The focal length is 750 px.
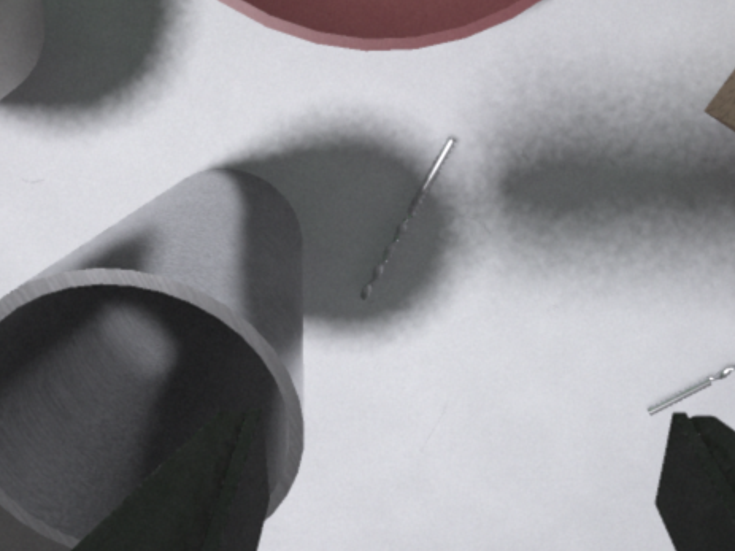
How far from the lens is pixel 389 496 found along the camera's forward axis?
0.29m

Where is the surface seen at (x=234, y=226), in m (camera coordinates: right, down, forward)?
(-0.032, -0.012, 0.182)

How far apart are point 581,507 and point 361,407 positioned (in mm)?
100

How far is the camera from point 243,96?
23.2 centimetres

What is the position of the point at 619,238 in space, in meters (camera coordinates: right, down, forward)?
(0.085, -0.012, 0.248)

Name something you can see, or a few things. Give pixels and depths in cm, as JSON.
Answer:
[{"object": "cup", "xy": [137, 354], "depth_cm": 21.3}]

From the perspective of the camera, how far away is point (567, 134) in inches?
9.24

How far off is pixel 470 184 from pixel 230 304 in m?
0.12

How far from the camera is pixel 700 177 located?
0.785ft

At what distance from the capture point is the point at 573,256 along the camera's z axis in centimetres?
25.1

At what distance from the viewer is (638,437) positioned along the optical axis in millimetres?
279

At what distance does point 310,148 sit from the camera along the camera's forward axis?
0.24m

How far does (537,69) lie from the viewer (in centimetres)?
22.7
